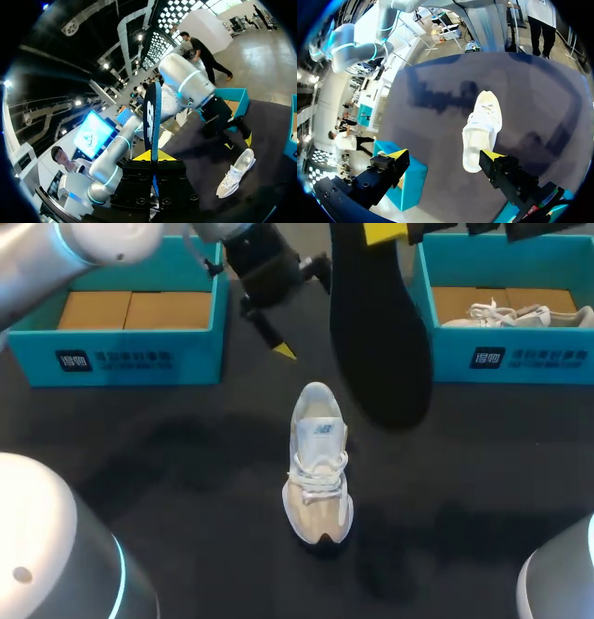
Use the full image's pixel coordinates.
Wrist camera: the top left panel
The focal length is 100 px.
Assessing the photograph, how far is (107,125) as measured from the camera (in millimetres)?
1824

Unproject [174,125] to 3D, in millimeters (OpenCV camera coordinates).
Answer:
(556, 317, 2782)

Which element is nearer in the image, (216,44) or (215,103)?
(215,103)

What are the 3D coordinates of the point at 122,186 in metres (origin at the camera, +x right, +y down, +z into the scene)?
(-0.027, 0.060, 0.062)

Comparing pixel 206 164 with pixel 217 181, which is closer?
pixel 217 181

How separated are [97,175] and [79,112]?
758.7 centimetres

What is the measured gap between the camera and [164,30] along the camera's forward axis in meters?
5.257

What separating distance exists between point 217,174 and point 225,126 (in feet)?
1.358

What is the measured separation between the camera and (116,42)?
4.531m

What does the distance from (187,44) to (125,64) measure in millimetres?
5097

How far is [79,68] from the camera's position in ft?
13.105

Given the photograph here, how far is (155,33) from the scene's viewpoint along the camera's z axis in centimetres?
561.3

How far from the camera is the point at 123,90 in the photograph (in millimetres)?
7404

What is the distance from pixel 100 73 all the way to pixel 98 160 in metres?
7.498

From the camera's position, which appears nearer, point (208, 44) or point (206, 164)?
point (206, 164)

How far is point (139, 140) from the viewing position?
380.9cm

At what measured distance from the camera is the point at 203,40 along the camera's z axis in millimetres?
3825
